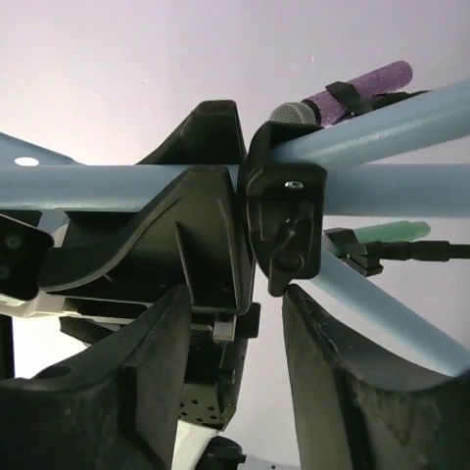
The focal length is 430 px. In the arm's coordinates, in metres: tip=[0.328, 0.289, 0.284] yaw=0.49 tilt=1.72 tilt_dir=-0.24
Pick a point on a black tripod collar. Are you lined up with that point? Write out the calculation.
Black tripod collar: pixel (284, 211)
Spot straight below the gripper: right of the image
Gap right in the image ≈ -0.001 m
Gap up in the image ≈ -0.029 m
Image right, in the arm's axes = (cos(yaw), sin(yaw)) = (cos(0.49), sin(0.49)) = (0.882, 0.471)
Image up, in the arm's axes = (-sin(yaw), cos(yaw)) = (-0.471, 0.882)
Move = gap right × image right + gap up × image up = -0.001 × (0.882, 0.471) + (-0.029) × (-0.471, 0.882) = (0.013, -0.026) m
Goal = tip + move = (0.328, 0.289) + (0.013, -0.026) = (0.341, 0.263) m
Length of the move = √(0.013² + (-0.026)²) = 0.029 m
Lined up (within 0.02 m)? 0.029 ≥ 0.02, so no
